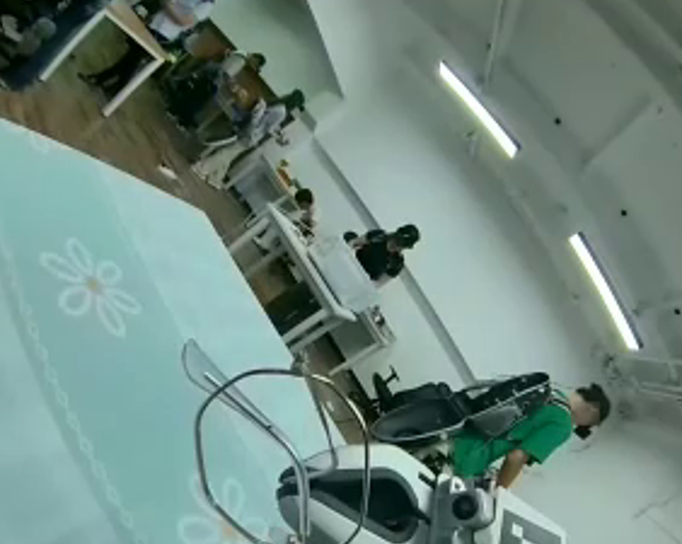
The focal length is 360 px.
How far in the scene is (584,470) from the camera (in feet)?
9.36

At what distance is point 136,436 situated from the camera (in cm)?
31.8

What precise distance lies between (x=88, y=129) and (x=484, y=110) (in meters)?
3.18

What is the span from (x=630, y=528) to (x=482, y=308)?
256.1 centimetres

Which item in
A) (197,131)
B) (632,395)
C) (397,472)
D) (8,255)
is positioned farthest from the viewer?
(197,131)

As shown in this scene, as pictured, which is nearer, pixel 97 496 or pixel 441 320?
pixel 97 496

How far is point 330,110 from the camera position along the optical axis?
4.71 metres

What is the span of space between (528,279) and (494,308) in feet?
1.69

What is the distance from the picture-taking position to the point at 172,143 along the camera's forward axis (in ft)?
12.08

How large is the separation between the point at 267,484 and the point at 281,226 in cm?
183.8

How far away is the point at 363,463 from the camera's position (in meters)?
0.20

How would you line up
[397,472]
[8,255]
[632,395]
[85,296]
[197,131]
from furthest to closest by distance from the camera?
1. [197,131]
2. [632,395]
3. [85,296]
4. [8,255]
5. [397,472]

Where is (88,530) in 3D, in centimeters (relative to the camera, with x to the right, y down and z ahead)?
(-20.3, 19.2, 20.0)

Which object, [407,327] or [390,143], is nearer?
[407,327]

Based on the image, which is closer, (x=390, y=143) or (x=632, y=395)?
(x=632, y=395)

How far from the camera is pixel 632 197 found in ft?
9.37

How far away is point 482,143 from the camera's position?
13.882 ft

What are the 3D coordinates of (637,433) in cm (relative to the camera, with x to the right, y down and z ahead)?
(307.0, 142.3, 292.3)

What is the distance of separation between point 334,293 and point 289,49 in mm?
3838

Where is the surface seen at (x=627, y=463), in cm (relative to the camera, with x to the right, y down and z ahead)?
(278.9, 160.5, 266.9)

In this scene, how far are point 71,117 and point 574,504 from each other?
5.04m

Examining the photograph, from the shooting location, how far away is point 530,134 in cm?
364.8

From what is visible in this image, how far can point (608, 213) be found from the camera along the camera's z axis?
317.1cm
